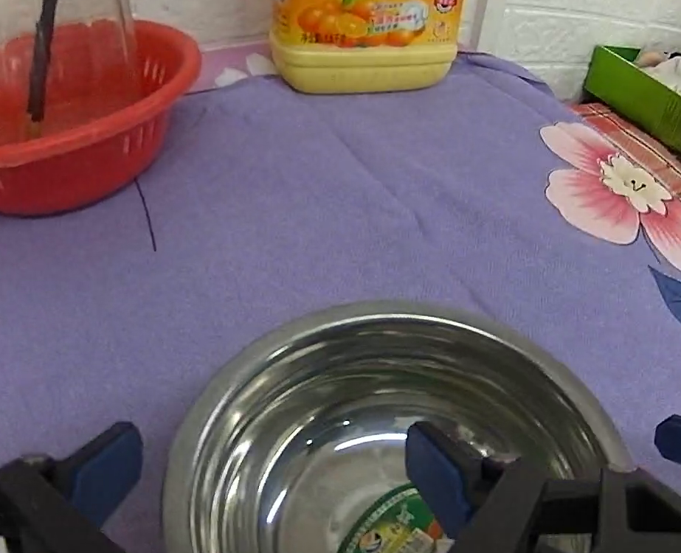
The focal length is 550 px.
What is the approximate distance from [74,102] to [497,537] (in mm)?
294

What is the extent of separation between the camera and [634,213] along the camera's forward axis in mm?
331

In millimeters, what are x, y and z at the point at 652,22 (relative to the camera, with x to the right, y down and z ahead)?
(470, -379, 660)

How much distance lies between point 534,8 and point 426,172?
377mm

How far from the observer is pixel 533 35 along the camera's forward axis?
58.4 centimetres

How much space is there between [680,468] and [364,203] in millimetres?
213

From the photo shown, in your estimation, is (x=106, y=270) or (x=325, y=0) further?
(x=325, y=0)

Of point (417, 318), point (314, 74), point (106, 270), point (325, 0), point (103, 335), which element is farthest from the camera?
point (314, 74)

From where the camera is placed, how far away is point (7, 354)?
208 mm

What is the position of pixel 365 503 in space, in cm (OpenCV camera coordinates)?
(1.0, 8.0, 18.4)

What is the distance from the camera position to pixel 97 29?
25.5 cm

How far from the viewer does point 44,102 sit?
262 mm

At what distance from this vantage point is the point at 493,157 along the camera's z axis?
0.358 m

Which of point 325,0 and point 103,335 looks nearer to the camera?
point 103,335

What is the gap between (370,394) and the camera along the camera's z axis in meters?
0.191

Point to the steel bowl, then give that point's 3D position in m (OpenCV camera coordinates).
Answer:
(384,442), at (0.017, 0.062, 0.198)

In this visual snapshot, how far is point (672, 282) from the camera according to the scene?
0.285 meters

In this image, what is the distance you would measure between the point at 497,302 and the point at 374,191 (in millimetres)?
98
